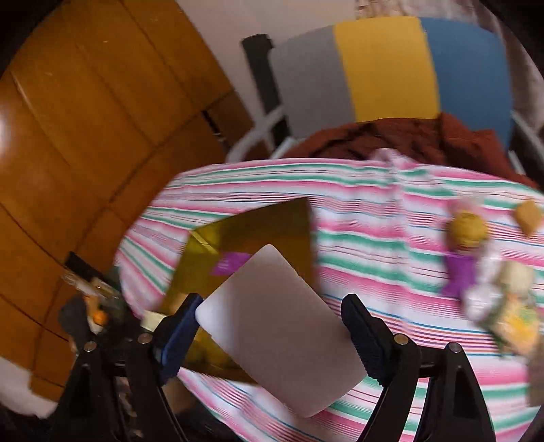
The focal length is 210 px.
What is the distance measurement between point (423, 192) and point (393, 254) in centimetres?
14.6

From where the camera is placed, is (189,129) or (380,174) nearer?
(380,174)

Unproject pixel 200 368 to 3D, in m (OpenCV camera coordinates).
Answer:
(-0.106, 0.198, 0.261)

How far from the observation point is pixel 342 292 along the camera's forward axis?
26.1 centimetres

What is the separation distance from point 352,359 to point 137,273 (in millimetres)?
636

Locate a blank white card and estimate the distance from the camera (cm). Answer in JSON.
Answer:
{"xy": [279, 326], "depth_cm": 10.0}

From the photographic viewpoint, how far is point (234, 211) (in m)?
0.490

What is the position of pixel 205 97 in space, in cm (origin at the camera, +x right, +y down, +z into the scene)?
(-41.5, -89.0, 106.5)

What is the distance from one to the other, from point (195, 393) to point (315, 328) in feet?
0.940

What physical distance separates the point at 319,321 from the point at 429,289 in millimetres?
212

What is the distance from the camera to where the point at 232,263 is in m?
0.339

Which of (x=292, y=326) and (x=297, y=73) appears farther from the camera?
(x=297, y=73)

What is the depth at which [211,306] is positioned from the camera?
0.335ft

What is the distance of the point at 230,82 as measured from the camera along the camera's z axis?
118.3 centimetres

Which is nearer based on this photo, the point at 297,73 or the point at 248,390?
the point at 248,390

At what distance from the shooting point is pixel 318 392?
0.281 ft

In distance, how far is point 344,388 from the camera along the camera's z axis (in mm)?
86

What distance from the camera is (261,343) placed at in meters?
0.096
